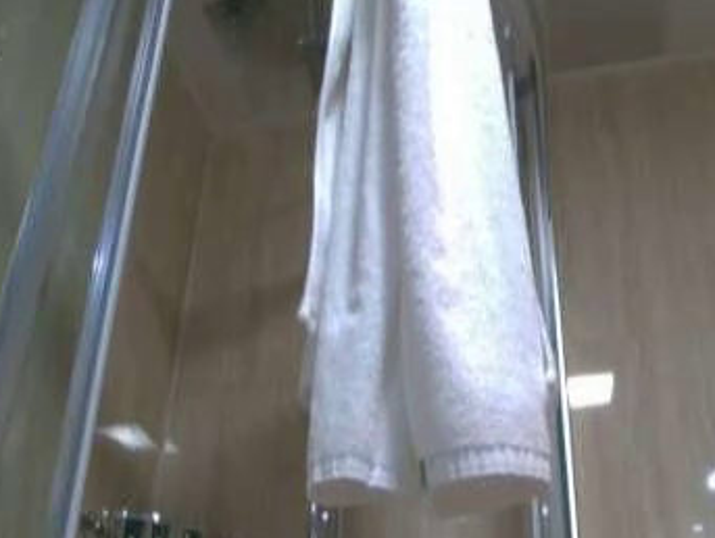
Q1. Compared with pixel [490, 292], is pixel [121, 138] farther from the camera? Reply YES or NO.
A1. YES.

Q2. Can you tell how far pixel [230, 261] is from the camera? Roughly is fine.
A2. About 1.6 metres.

Q3. Pixel [305, 530] vs pixel [238, 326]: is the first one nearer the camera? Reply YES or NO.
A3. YES.

